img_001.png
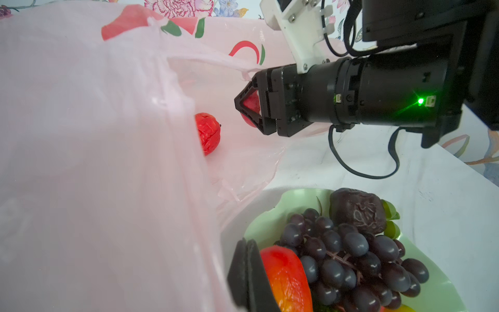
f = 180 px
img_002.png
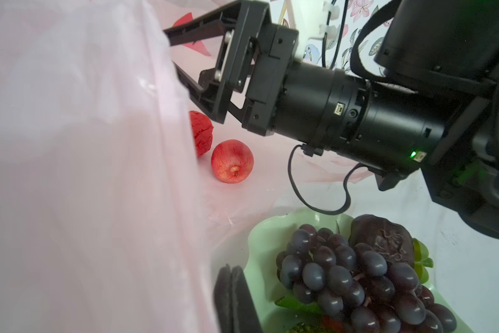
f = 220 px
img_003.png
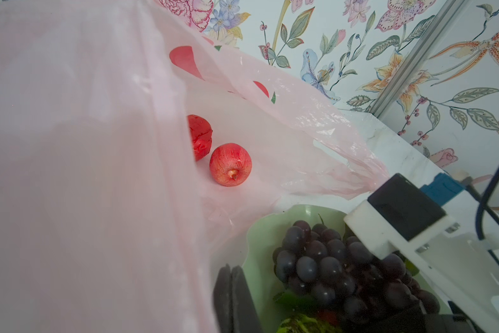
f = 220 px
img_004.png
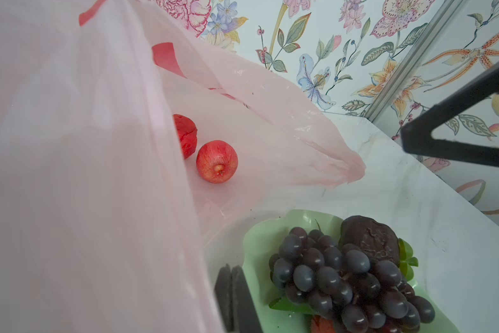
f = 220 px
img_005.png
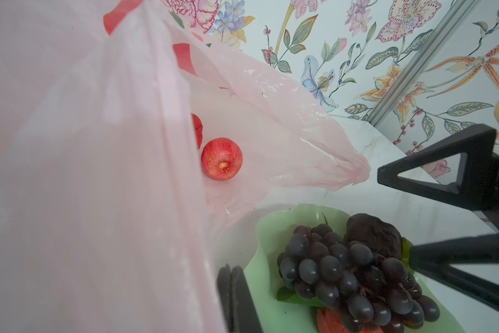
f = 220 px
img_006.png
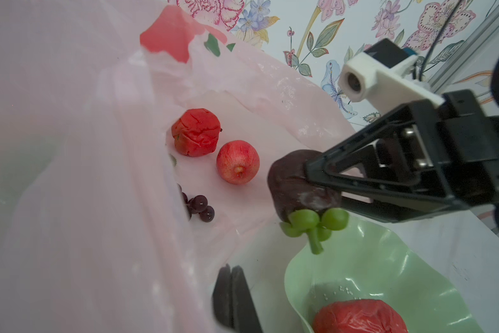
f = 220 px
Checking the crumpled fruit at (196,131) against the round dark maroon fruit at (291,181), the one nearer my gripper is the round dark maroon fruit.
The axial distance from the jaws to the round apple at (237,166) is 201 millimeters.
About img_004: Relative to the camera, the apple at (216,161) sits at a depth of 304 millimeters.
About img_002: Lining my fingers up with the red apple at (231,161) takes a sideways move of 4 millimeters to the right.
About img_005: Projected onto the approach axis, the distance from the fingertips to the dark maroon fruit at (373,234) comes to 100 millimeters.
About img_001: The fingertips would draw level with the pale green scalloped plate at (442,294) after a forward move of 35 millimeters.
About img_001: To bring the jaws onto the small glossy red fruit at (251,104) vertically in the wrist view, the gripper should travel 36 millimeters up.
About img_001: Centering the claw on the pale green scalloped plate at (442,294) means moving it 201 millimeters to the right and 115 millimeters down.
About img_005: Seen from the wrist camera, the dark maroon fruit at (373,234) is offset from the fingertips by 146 millimeters to the right.
